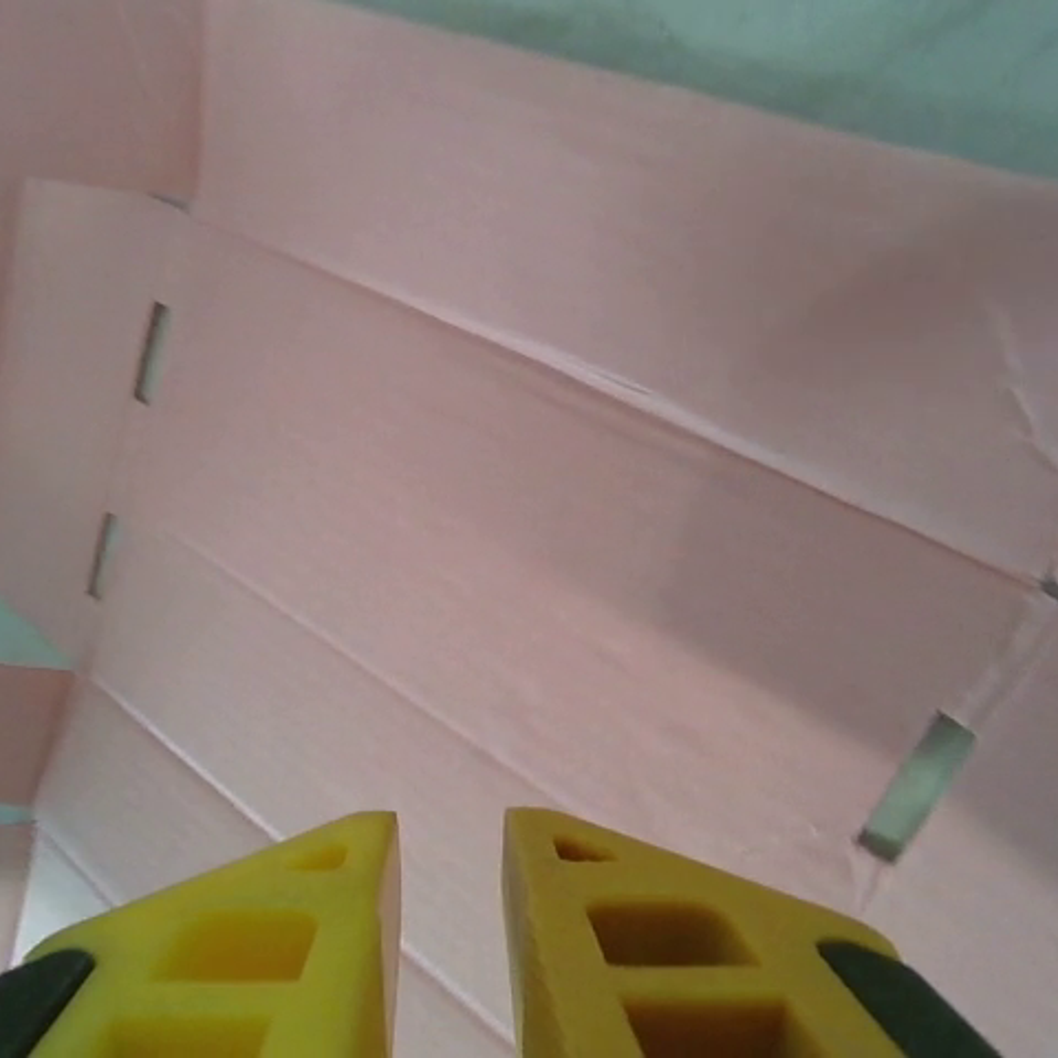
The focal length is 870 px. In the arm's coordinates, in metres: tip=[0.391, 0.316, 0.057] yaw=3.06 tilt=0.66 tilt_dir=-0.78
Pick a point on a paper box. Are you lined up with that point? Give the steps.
Paper box: at (578, 505)
Spot straight below the gripper: (586, 756)
Offset right in the picture ≈ -0.001 m
Offset up in the picture ≈ 0.037 m
Picture right, in the arm's axes = (cos(yaw), sin(yaw)) = (cos(3.06), sin(3.06)) = (-0.997, 0.082)
Picture up, in the arm's axes = (-sin(yaw), cos(yaw)) = (-0.082, -0.997)
Move = offset right · picture right + offset up · picture up = -0.001 · (-0.997, 0.082) + 0.037 · (-0.082, -0.997) = (-0.002, -0.037) m
Goal = tip + move = (0.391, 0.316) + (-0.002, -0.037) = (0.389, 0.279) m
Distance to move = √((-0.002)² + (-0.037)²) = 0.037 m
Lined up (within 0.02 m)? 0.037 ≥ 0.02, so no
